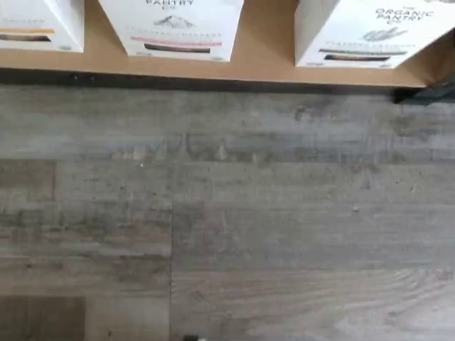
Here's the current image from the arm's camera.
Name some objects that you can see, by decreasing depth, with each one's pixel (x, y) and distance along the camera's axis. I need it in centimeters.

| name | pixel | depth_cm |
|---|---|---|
| brown wooden shelf | [264, 52] | 51.4 |
| white cracker box | [38, 25] | 42.6 |
| white cracker box | [204, 30] | 41.1 |
| white cracker box | [356, 33] | 40.5 |

